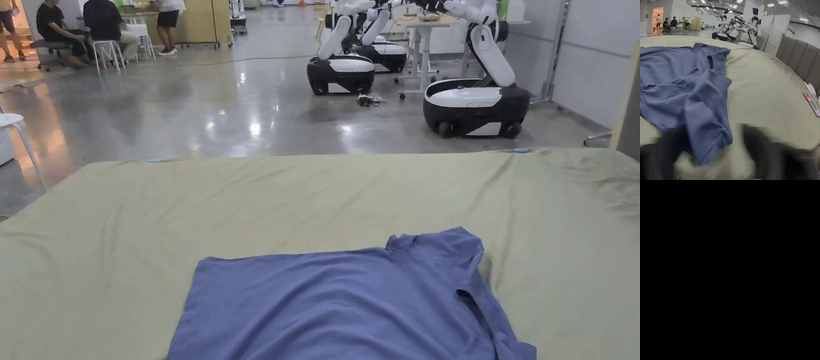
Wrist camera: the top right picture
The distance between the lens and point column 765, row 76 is 39.2 cm.
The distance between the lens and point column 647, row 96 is 11.8 cm.
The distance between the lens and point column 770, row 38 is 269.7 cm.
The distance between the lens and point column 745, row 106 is 20.5 cm.
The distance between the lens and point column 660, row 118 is 10.1 cm.
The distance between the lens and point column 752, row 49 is 96.8 cm.
